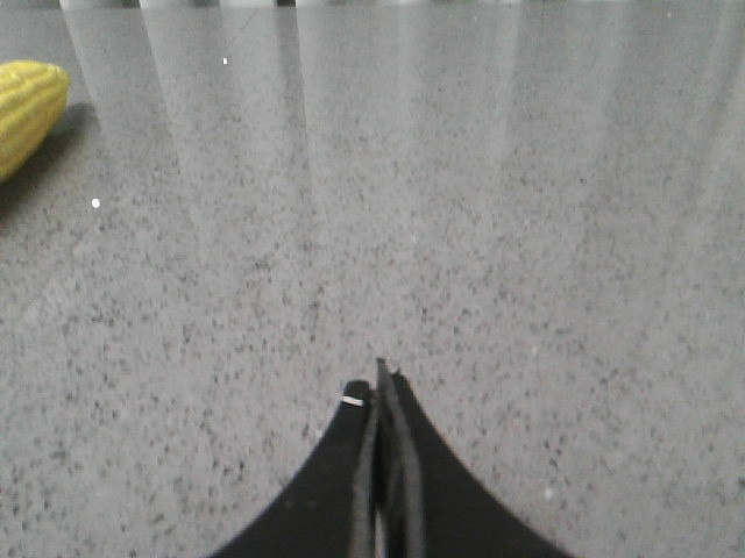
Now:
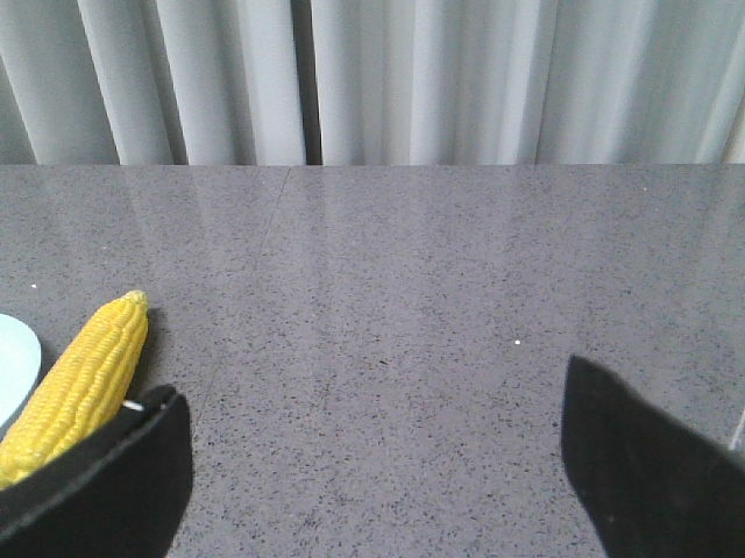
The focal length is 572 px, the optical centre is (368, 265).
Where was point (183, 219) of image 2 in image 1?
[127, 43]
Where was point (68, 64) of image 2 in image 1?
out of view
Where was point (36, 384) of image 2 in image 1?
out of view
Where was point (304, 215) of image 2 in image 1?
[273, 40]
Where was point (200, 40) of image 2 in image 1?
out of view
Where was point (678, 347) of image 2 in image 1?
[733, 124]
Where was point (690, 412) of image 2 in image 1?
out of view
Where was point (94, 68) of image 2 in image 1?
out of view
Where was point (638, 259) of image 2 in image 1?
[673, 65]
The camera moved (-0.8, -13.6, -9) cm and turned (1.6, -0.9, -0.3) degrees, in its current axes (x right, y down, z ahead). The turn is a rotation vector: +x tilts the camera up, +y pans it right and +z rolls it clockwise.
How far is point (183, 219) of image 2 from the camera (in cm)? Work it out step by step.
In image 1: (127, 43)
Lens distortion: small
Without the rotation = (127, 43) rotated by (-1.6, 0.9, 0.3) degrees = (141, 61)
Disparity in y = 61 - 219 = -158 px
Pixels from centre = 61 - 265 = -204 px
Depth = (focal length * move down - pixels from centre * move ahead) / disparity = (572 * (-13.6) - (-204) * (-9)) / (-158) = (-7779.2 - 1836) / (-158) = -9615.2 / (-158) = 60.9 cm
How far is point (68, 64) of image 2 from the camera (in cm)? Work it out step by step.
In image 1: out of view, so can't triangulate
Depth by eye ~ 69.1 cm
